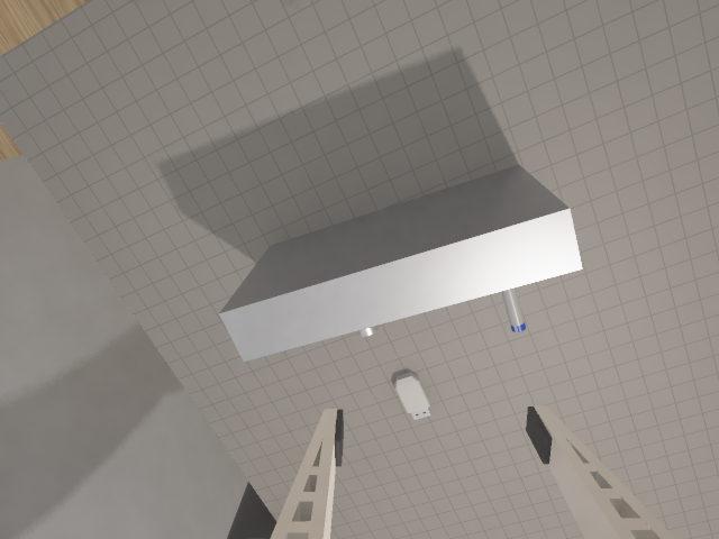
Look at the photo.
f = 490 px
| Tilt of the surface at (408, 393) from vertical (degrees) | 90 |
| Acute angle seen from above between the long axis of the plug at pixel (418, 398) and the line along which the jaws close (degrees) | 68 |
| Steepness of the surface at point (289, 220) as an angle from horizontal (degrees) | 0 |
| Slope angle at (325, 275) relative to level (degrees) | 90 |
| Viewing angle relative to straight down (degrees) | 23 |
